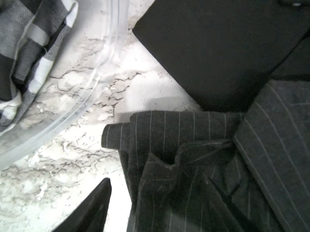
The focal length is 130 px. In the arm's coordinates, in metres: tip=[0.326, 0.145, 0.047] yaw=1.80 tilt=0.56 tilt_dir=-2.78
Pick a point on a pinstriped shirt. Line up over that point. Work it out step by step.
Pinstriped shirt: at (196, 160)
Spot straight below the gripper: (159, 170)
Offset right in the picture: about 0.030 m
Offset up in the picture: about 0.017 m
Picture right, in the arm's axes = (cos(yaw), sin(yaw)) = (cos(1.80), sin(1.80)) = (-0.227, 0.974)
Picture up, in the arm's axes = (-sin(yaw), cos(yaw)) = (-0.974, -0.227)
Move = offset right * picture right + offset up * picture up = 0.030 * (-0.227, 0.974) + 0.017 * (-0.974, -0.227) = (-0.023, 0.025) m
Goal = tip + move = (0.326, 0.145) + (-0.023, 0.025) = (0.303, 0.170) m
Distance to move = sqrt((-0.023)^2 + 0.025^2) = 0.034 m
Lined up before the move (within 0.02 m)? 0.034 >= 0.02, so no
